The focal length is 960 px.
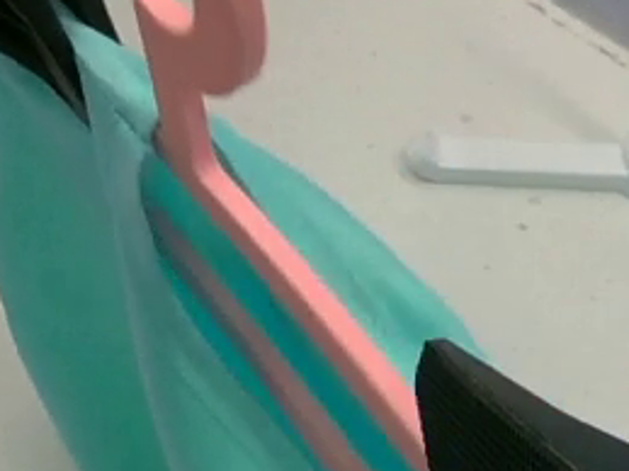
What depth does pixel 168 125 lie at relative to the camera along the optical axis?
0.230 m

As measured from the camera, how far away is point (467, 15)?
849 mm

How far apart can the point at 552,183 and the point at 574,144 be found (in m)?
0.052

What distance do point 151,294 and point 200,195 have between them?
3.9 cm

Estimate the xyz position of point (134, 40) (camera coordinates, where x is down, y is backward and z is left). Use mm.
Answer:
(-167, -805, 154)

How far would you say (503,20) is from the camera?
849 mm

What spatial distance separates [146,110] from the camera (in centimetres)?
24.7

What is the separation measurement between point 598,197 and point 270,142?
0.824ft

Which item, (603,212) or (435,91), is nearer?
(603,212)

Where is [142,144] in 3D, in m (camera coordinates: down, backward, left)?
(-0.024, -0.246, 0.045)

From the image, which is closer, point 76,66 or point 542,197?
point 76,66

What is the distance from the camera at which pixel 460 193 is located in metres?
0.737

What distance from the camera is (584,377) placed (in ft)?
2.149

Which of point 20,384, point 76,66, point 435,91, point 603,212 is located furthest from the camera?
point 435,91

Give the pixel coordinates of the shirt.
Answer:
(83, 326)

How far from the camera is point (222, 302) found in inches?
9.94

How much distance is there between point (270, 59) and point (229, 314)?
577 millimetres

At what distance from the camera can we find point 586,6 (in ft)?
2.842
